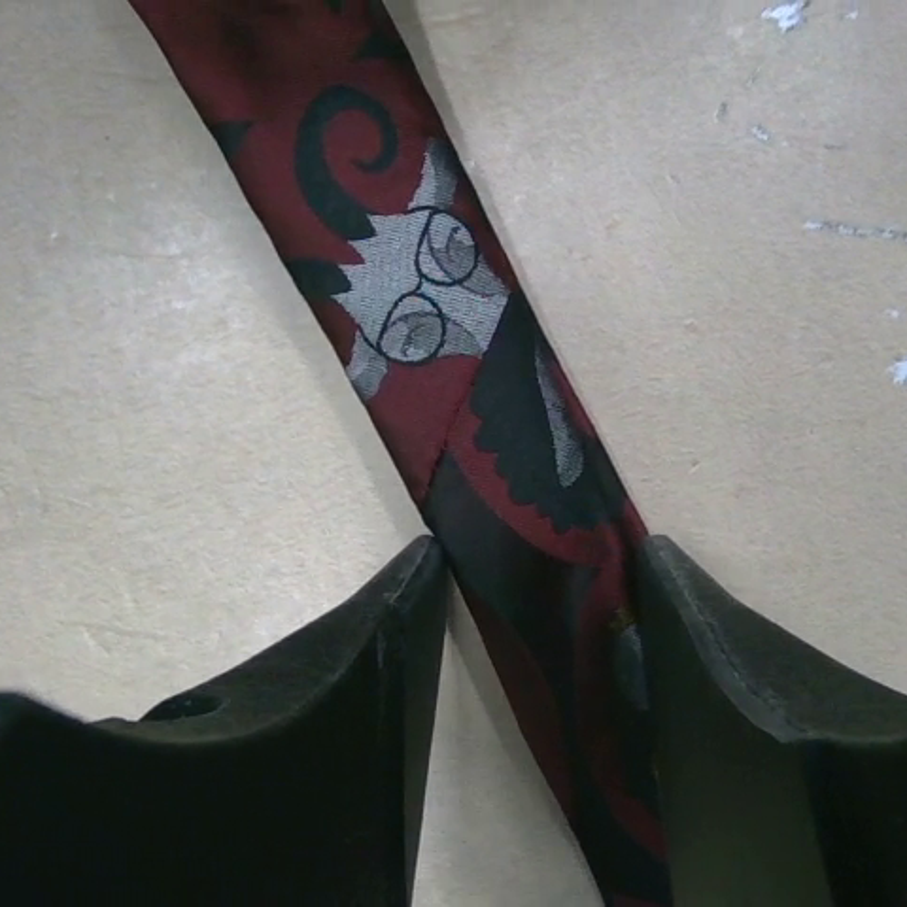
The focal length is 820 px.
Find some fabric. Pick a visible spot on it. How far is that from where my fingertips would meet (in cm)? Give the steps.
Where the fingertips would meet: pixel (541, 551), depth: about 15.0 cm
Fabric: pixel (297, 76), depth: about 14.1 cm
Forward = object depth - fingertip depth = 14.1 - 15.0 = -0.9 cm
Right of the fingertips: about -4.2 cm
Down from the fingertips: about -8.3 cm
Distance = sqrt(forward^2 + right^2 + down^2) = sqrt((-0.9)^2 + (-4.2)^2 + (-8.3)^2) = 9.3 cm
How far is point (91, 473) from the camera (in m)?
0.15
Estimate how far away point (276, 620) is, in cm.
15.8
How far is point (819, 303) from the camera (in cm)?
15.7
